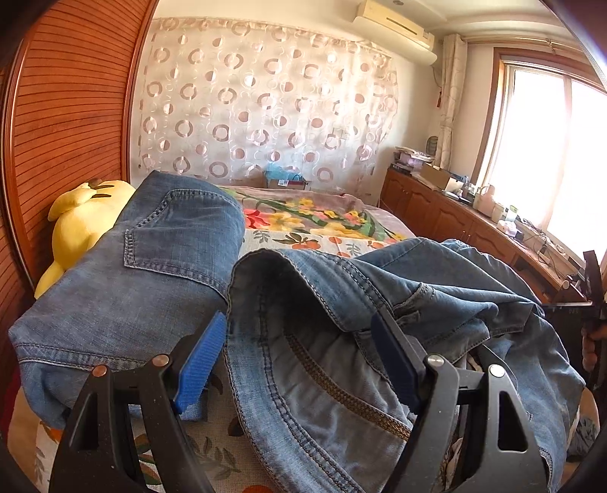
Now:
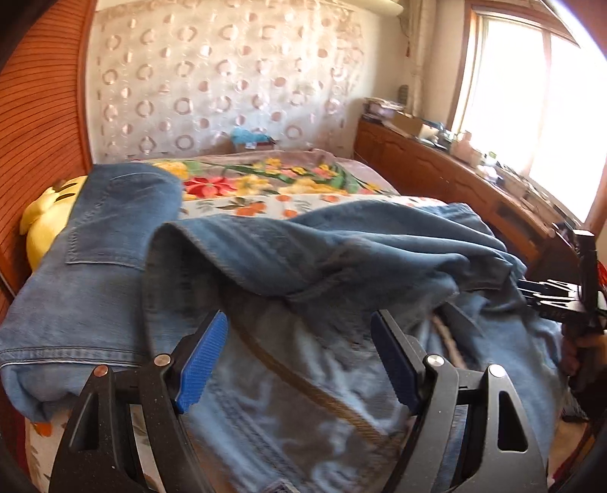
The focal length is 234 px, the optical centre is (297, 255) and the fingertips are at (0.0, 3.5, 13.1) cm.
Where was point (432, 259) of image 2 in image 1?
[473, 306]
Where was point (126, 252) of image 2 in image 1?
[200, 269]
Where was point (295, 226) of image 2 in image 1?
[377, 269]
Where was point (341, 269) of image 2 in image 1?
[409, 312]
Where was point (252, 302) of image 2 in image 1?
[322, 335]
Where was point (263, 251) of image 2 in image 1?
[354, 290]
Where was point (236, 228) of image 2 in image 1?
[331, 266]
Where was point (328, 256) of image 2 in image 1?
[404, 300]
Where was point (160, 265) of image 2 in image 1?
[244, 290]
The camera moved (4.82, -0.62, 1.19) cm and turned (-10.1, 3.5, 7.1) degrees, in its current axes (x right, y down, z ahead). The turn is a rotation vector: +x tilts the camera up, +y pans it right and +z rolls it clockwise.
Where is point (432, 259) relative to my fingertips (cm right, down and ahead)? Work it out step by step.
In image 1: (473, 306)
Lens distortion: too large to triangulate
Estimated depth ≈ 18.6 cm
Right of the camera ≈ 12.2 cm
Down from the camera ≈ 0.4 cm
Offset = (right, down, depth) − fingertips = (12.2, 0.4, 18.6) − (0.0, 3.5, 13.1) = (12.2, -3.1, 5.5) cm
Between the fingers? no
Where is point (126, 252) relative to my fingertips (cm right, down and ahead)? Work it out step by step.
In image 1: (200, 269)
Lens distortion: too large to triangulate
Estimated depth ≈ 13.6 cm
Right of the camera ≈ -12.4 cm
Down from the camera ≈ -0.2 cm
Offset = (right, down, depth) − fingertips = (-12.4, -0.2, 13.6) − (0.0, 3.5, 13.1) = (-12.4, -3.7, 0.5) cm
Between the fingers? no
